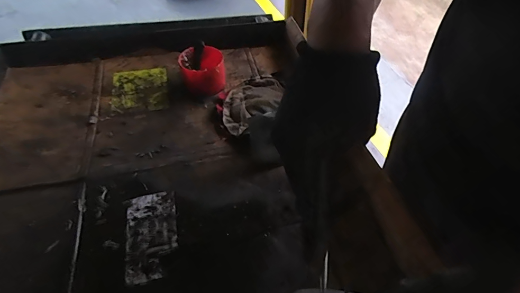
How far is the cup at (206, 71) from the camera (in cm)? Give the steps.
Opposite edges: (204, 45), (204, 96)
Actual size ≈ 8.0 cm
Size in the image = 96 - 45 = 51 px
Focal length ≈ 320 px
Distance = focal length * actual size / size in the image = 320 * 8.0 / 51 = 50.2 cm
